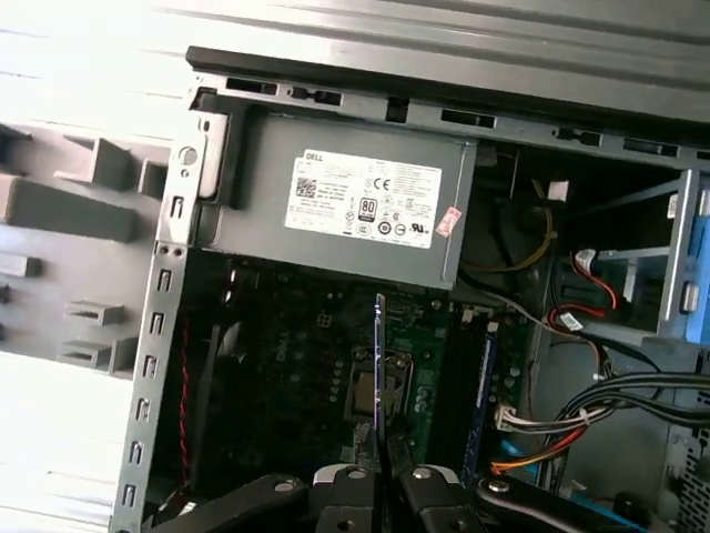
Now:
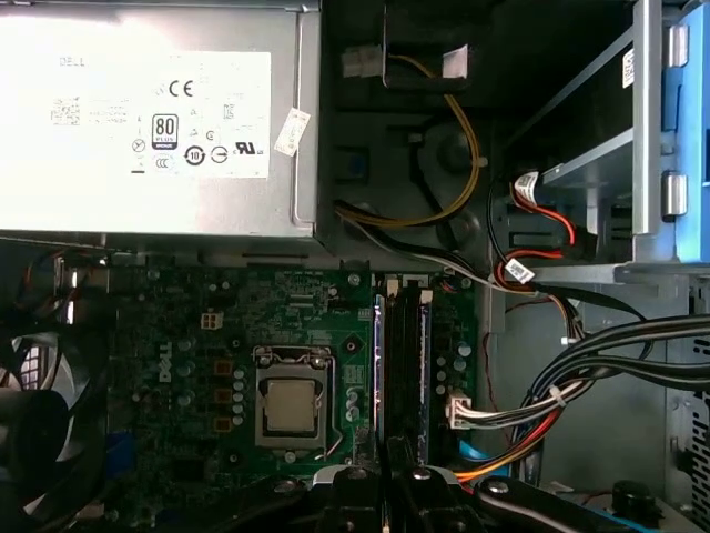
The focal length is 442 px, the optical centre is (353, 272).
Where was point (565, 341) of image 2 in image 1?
[595, 377]
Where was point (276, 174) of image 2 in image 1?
[434, 247]
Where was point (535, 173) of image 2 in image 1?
[592, 251]
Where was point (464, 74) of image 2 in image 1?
[563, 199]
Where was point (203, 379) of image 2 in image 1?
[309, 363]
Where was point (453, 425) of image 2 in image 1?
[498, 427]
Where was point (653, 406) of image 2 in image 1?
[658, 439]
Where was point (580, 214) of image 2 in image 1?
[620, 281]
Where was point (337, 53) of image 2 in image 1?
hidden
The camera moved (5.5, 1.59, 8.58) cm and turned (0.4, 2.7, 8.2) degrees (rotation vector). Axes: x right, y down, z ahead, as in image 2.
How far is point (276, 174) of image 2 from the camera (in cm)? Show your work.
In image 1: (434, 247)
Lens distortion: small
Corrected for the turn = (434, 247) rotated by (-0.4, -2.7, -8.2) degrees = (409, 241)
Disparity in x = 409 − 276 = 133 px
Pixels from centre = 409 − 353 = 56 px
Depth = (focal length × move right − pixels from centre × move ahead) ÷ disparity = (442 × 5.5 − 56 × 8.58) ÷ 133 = (2431 − 480.48) ÷ 133 = 1950.52 ÷ 133 = 14.7 cm
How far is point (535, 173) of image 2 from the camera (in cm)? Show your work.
In image 1: (592, 251)
Lens distortion: small
Corrected for the turn = (592, 251) rotated by (-0.4, -2.7, -8.2) degrees = (561, 223)
Disparity in y = 223 − 173 = 50 px
Pixels from centre = 223 − 272 = -49 px
Depth = (focal length × move down − pixels from centre × move ahead) ÷ disparity = (442 × 1.59 − (-49) × 8.58) ÷ 50 = (702.78 − (-420.42)) ÷ 50 = 1123.2 ÷ 50 = 22.5 cm
